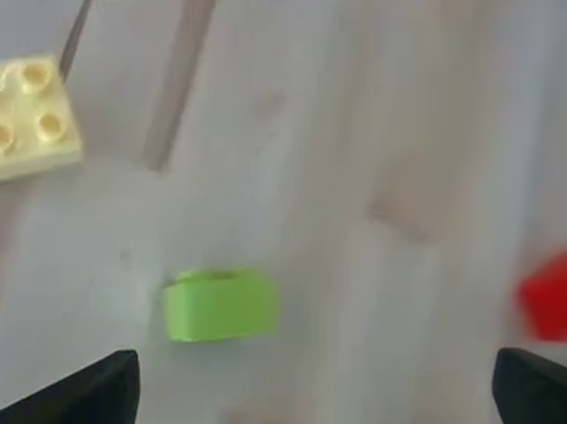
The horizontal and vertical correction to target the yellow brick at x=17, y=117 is 90 mm left and 47 mm up.
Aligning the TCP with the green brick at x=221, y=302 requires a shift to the left.
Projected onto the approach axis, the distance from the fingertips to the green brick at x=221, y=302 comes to 62 mm.
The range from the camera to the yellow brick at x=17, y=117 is 162 mm.
